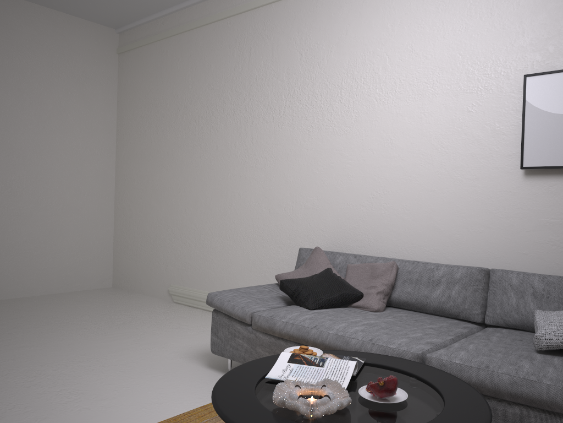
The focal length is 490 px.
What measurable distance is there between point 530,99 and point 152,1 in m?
4.04

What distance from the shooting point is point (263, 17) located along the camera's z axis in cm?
449

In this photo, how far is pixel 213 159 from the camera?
16.1 feet

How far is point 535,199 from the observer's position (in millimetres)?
2984

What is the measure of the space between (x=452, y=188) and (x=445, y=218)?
8.3 inches

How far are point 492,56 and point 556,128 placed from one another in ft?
2.14

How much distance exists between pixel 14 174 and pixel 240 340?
3.72 metres

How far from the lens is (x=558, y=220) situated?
290 cm

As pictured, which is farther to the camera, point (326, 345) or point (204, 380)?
point (204, 380)

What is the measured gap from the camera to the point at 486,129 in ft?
10.4

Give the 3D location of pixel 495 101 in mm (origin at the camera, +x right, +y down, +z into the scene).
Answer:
(1254, -712, 3146)

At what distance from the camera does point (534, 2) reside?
3.00 meters

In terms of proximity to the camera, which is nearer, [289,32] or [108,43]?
[289,32]

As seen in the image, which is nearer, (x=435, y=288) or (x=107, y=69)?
(x=435, y=288)

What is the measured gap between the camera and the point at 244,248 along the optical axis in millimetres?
4613

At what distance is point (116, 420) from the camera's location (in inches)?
95.2

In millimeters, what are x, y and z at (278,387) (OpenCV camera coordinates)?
(-74, 580, 1612)

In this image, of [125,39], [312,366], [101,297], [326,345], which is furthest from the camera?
[125,39]

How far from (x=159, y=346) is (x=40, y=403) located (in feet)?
3.70

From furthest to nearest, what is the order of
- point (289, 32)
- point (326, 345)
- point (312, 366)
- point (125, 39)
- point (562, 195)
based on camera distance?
point (125, 39)
point (289, 32)
point (562, 195)
point (326, 345)
point (312, 366)

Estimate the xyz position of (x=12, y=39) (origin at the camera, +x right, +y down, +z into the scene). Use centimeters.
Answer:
(-307, -183, 517)

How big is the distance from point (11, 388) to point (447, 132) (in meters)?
3.14

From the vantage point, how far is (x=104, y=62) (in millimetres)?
5961
